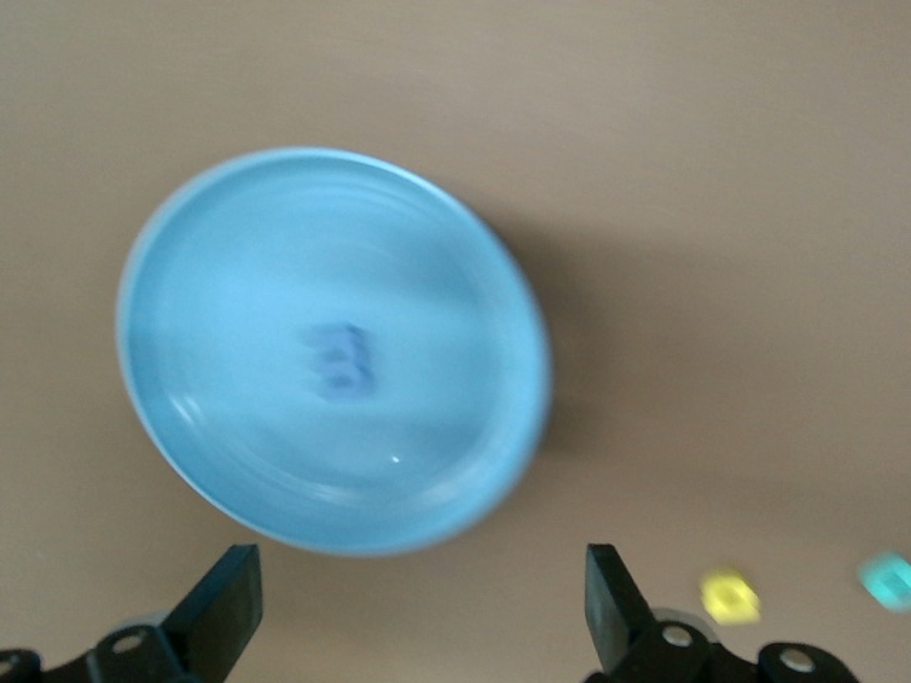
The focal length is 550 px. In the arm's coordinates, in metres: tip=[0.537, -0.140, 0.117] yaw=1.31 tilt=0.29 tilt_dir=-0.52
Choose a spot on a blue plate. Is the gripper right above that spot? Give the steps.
Blue plate: at (255, 255)
Where the gripper would land: (455, 390)
Offset right in the image ≈ -0.091 m
Offset up in the image ≈ 0.067 m
Image right, in the arm's axes = (cos(yaw), sin(yaw)) = (cos(1.31), sin(1.31)) = (0.258, 0.966)
Image up, in the arm's axes = (-sin(yaw), cos(yaw)) = (-0.966, 0.258)
Move = offset right × image right + offset up × image up = -0.091 × (0.258, 0.966) + 0.067 × (-0.966, 0.258) = (-0.088, -0.071) m
Goal = tip + move = (0.537, -0.140) + (-0.088, -0.071) = (0.449, -0.211) m
Length of the move = √((-0.088)² + (-0.071)²) = 0.113 m
Lined up (within 0.02 m)? 0.113 ≥ 0.02, so no
